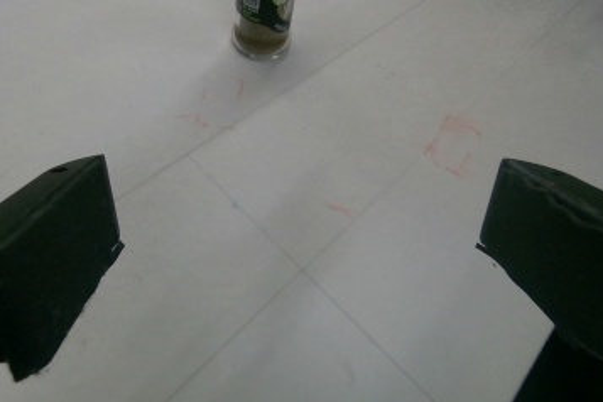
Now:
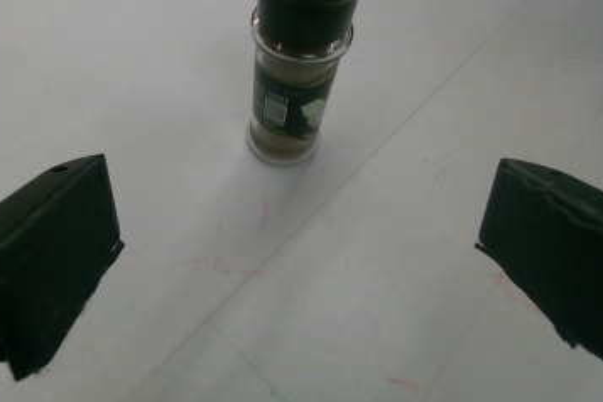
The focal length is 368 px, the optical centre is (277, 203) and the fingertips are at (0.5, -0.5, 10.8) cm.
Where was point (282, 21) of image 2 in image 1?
out of view
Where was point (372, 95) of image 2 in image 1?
[340, 17]
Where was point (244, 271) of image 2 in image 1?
[219, 125]
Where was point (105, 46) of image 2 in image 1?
out of view
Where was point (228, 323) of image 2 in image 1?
[203, 158]
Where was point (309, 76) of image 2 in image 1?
out of view
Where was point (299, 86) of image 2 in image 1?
out of view
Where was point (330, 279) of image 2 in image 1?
[289, 137]
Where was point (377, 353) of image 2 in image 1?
[321, 188]
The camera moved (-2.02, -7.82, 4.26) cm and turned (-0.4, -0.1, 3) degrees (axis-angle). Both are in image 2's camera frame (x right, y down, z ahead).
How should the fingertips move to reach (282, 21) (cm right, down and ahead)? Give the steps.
In image 1: out of view, so can't triangulate
Depth ≈ 13.6 cm
Right of the camera = (x - centre x) · depth / focal length = (282 - 277) · 13.6 / 368 = 0.2 cm
Down from the camera = (y - centre y) · depth / focal length = (21 - 203) · 13.6 / 368 = -6.7 cm
From the fingertips = (right, down, depth) - fingertips = (0.2, -6.7, 13.6) - (0.5, -0.5, 10.8) = (-0.3, -6.2, 2.8) cm
Would the fingertips close on that exact spot? no
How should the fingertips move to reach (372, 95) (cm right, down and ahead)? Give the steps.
In image 1: (340, 17)
Lens distortion: small
Corrected for the turn = (340, 17) rotated by (0.4, 0.1, -3) degrees = (331, 11)
Parallax in y = 11 - 95 = -84 px
Pixels from centre = 11 - 203 = -192 px
Depth = (focal length · move down - pixels from centre · move ahead) / parallax = (368 · (-7.82) - (-192) · 4.26) / (-84) = (-2877.76 - (-817.92)) / (-84) = -2059.84 / (-84) = 24.5 cm
Right of the camera = (x - centre x) · depth / focal length = (372 - 277) · 24.5 / 368 = 6.3 cm
Down from the camera = (y - centre y) · depth / focal length = (95 - 203) · 24.5 / 368 = -7.2 cm
From the fingertips = (right, down, depth) - fingertips = (6.3, -7.2, 24.5) - (0.5, -0.5, 10.8) = (5.8, -6.7, 13.7) cm
Would the fingertips close on that exact spot? no
